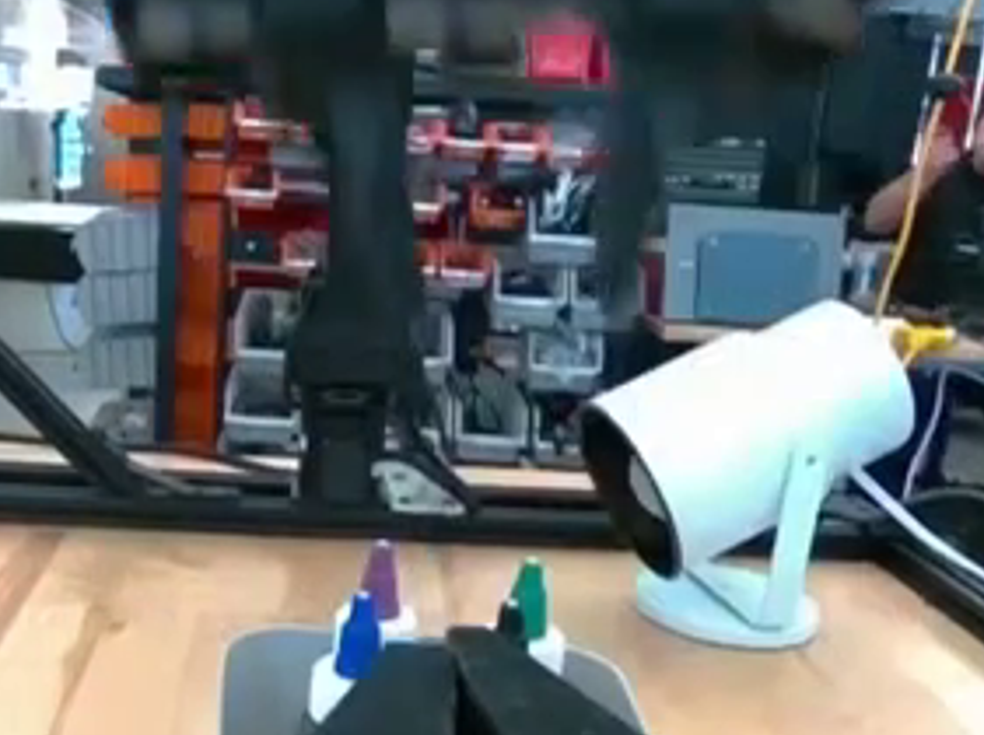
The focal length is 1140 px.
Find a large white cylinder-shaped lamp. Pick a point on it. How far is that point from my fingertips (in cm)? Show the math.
Where the fingertips would meet: at (445, 667), depth: about 10.9 cm
Large white cylinder-shaped lamp: at (723, 439), depth: about 58.3 cm
Ahead = object depth - fingertip depth = 58.3 - 10.9 = 47.4 cm
Right of the fingertips: about 18.9 cm
Down from the fingertips: about -3.7 cm
Straight-line distance = sqrt(ahead^2 + right^2 + down^2) = sqrt(47.4^2 + 18.9^2 + (-3.7)^2) = 51.2 cm
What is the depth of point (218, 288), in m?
2.489
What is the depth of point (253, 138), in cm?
236.4
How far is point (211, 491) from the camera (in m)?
0.753
